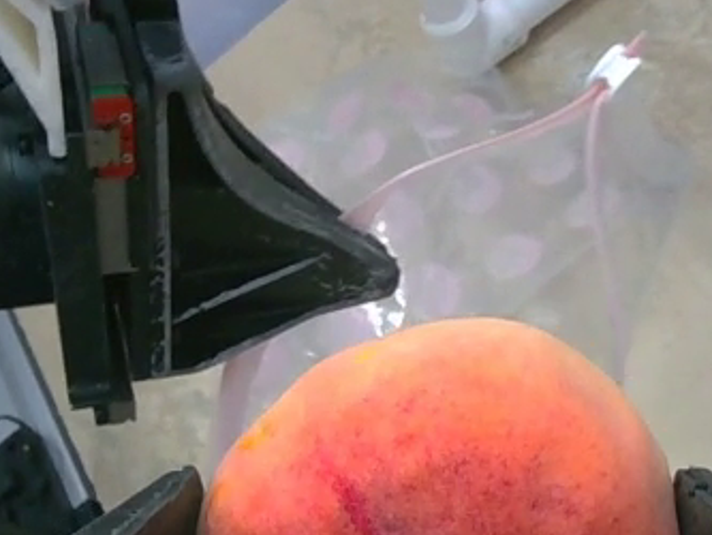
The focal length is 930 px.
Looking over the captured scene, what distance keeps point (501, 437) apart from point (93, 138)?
120mm

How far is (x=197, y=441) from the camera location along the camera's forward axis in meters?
0.519

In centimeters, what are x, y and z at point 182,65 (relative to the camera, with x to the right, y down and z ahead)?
(-3.7, -4.4, 20.9)

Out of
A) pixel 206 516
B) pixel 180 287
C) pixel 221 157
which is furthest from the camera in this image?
pixel 180 287

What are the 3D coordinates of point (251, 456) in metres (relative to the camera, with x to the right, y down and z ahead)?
(-0.014, 0.025, 0.124)

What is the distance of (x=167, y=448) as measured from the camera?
52.7 cm

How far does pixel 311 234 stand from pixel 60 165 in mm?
80

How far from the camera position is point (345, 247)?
10.71 inches

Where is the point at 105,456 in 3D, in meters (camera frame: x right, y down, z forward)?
(-0.142, 0.109, 0.544)

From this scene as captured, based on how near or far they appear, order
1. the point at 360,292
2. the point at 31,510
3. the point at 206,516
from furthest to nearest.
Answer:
the point at 31,510 → the point at 360,292 → the point at 206,516

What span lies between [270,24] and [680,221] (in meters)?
0.336

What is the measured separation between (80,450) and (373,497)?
0.478m

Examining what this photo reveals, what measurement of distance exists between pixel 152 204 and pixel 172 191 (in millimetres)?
16

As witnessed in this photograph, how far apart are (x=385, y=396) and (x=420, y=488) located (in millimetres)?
13

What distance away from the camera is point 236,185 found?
238 millimetres

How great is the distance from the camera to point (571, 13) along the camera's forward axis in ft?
1.772

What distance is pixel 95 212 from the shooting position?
20.9cm

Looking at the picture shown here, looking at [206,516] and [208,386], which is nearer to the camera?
[206,516]

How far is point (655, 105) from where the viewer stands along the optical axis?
0.484 metres

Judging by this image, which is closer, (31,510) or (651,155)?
(651,155)

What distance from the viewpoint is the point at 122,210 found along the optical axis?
0.697 feet

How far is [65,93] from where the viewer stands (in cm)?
19.5

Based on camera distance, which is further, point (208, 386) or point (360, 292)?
point (208, 386)
